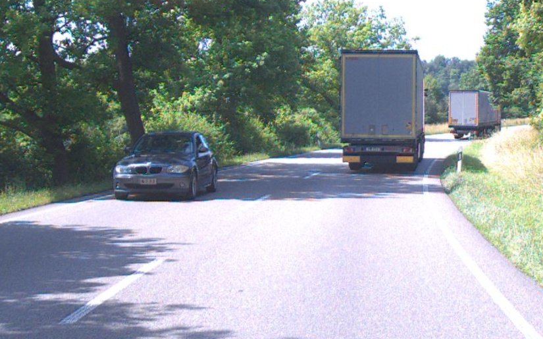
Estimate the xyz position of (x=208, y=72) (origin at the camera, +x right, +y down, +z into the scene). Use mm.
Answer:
(-3193, -4748, 54435)

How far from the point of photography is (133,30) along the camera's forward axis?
38771 millimetres

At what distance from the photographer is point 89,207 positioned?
21206mm

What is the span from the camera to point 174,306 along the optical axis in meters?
9.24

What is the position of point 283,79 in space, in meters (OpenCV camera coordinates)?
(0.61, -4.46, 55.61)

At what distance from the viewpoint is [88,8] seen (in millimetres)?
24361

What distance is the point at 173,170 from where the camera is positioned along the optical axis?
77.1ft

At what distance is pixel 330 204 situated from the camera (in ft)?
71.4

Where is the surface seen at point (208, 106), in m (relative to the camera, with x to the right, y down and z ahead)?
(-3.19, -3.08, 54.56)

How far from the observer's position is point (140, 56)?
38990 millimetres

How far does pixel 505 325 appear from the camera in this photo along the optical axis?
27.5ft

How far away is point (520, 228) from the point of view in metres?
15.0

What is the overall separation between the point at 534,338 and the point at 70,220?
37.9ft

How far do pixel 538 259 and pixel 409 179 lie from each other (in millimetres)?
19986

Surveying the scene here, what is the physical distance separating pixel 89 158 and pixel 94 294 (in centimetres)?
2300

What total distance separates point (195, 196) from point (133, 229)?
24.4ft
